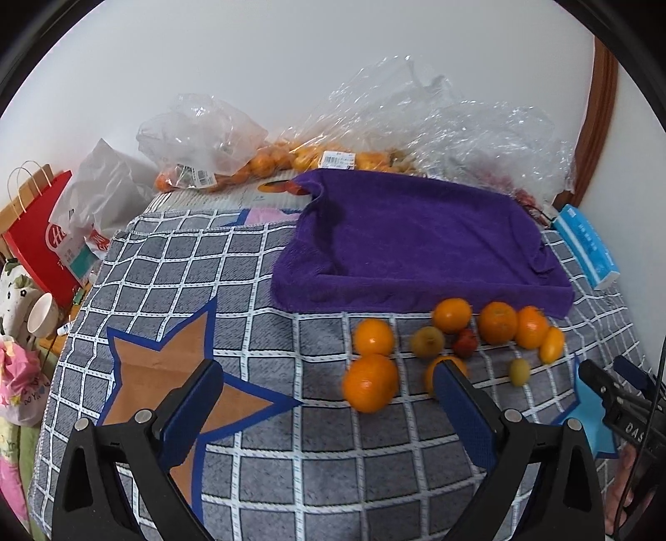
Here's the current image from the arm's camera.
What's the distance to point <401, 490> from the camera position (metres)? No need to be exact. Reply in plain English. The estimated depth of point <401, 490> from the camera is 0.13 meters.
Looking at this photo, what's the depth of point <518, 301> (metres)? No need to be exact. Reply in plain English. Point <518, 301> is at a depth of 0.21 meters.
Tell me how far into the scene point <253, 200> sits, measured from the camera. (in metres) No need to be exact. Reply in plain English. The picture puts point <253, 200> at a depth of 0.33 meters.
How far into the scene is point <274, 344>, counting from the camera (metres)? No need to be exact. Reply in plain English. Relative to the camera, point <274, 344> sits at a depth of 0.19 meters.
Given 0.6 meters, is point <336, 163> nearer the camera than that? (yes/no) Yes
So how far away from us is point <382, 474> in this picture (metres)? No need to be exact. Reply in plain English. The picture puts point <382, 474> at a depth of 0.14 meters.
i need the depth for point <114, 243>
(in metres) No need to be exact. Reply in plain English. Point <114, 243> is at a depth of 0.26 meters.
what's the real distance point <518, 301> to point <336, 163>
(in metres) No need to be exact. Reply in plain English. The vector from point <518, 301> to point <336, 163> has a length of 0.32 meters.
